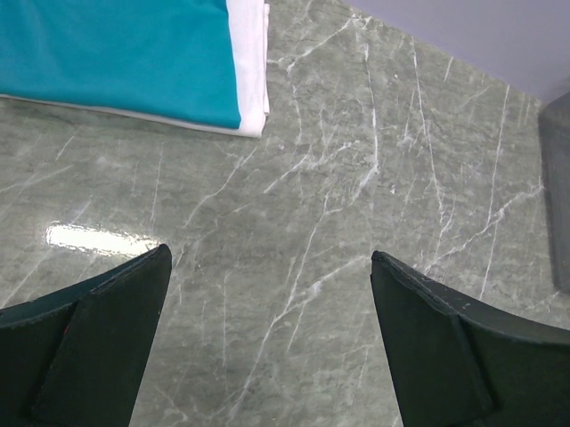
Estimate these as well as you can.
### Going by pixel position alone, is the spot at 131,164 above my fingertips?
Yes.

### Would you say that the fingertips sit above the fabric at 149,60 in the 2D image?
No.

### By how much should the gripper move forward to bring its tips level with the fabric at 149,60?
The fabric at 149,60 is 265 millimeters ahead.

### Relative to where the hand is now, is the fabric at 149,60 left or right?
Should be left.

